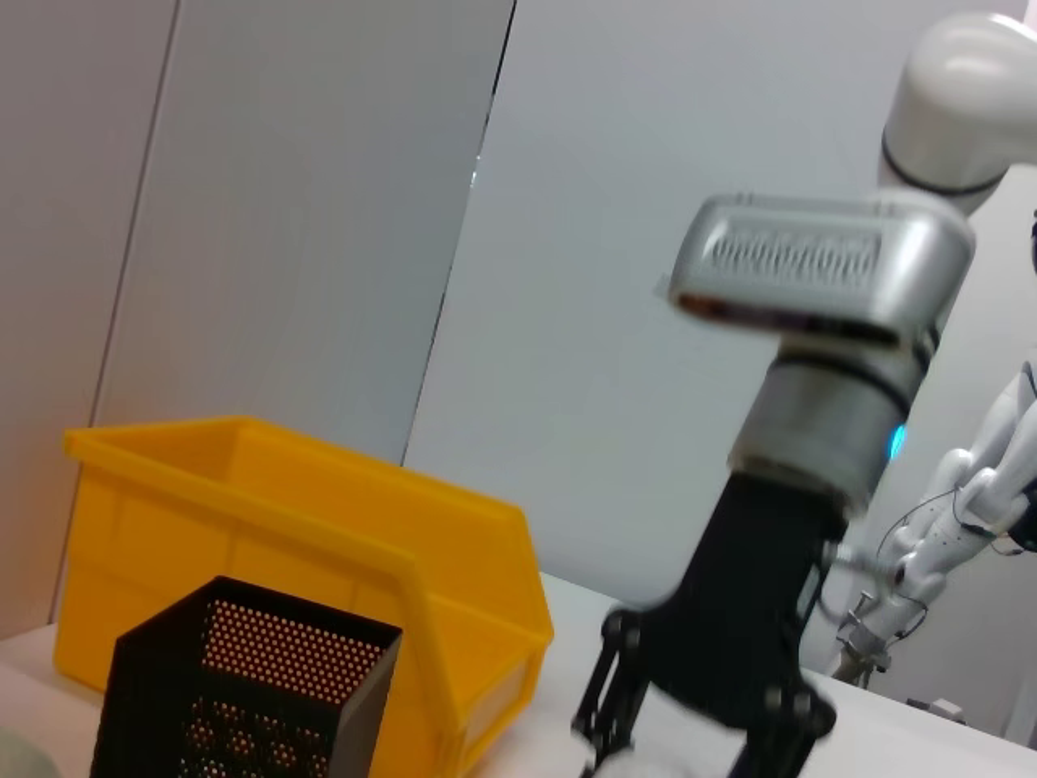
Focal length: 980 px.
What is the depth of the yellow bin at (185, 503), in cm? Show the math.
True span ≈ 23.8 cm
Opposite edges: (74, 521), (539, 669)
Span in the image = √((539 - 74)² + (669 - 521)²) = 488 px
Distance from the camera = focal length × true span / span in the image = 980 × 23.8 / 488 = 47.8 cm
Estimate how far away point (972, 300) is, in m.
2.296
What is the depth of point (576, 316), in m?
0.854
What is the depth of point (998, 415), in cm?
199.7
